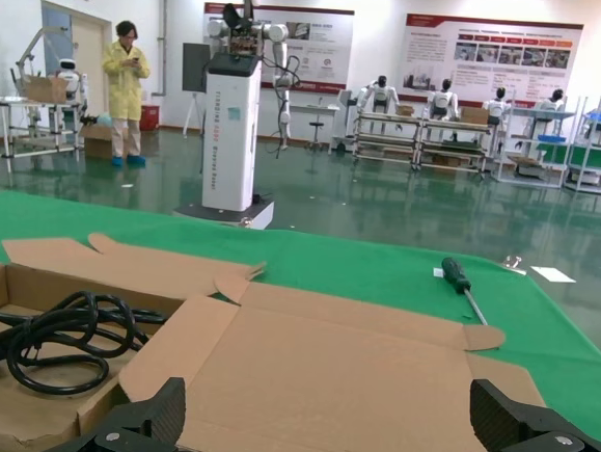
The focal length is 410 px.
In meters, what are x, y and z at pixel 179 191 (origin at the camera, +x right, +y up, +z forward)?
(-1.192, 0.338, 3.984)

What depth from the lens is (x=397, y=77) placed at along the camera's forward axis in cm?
626.1

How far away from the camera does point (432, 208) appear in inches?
164.87

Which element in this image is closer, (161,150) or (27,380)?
(27,380)

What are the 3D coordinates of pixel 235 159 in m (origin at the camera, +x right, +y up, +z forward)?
(-0.407, 0.415, 2.532)

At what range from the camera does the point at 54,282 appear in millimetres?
476

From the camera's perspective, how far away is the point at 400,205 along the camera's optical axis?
13.685 feet

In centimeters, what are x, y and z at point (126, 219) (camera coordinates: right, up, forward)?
(-35.4, 1.3, 82.1)

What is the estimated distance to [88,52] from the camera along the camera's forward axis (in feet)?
18.762

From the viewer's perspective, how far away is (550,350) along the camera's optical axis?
1.679 feet

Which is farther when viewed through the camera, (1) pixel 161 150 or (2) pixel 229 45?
(1) pixel 161 150

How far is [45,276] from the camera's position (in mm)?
476

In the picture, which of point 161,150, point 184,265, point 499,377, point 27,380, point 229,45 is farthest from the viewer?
point 161,150

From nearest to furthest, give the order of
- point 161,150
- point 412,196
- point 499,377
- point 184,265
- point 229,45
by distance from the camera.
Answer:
point 499,377 < point 184,265 < point 229,45 < point 412,196 < point 161,150

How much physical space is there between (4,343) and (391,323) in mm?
401

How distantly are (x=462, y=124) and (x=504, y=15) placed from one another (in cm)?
174.8

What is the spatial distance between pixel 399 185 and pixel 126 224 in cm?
449.3

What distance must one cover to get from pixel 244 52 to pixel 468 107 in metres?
4.636

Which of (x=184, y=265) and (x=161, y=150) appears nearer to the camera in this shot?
(x=184, y=265)

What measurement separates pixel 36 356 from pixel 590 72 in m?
7.378

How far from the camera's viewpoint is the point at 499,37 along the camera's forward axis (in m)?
5.890

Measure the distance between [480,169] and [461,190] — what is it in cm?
114.4

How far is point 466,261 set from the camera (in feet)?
2.514
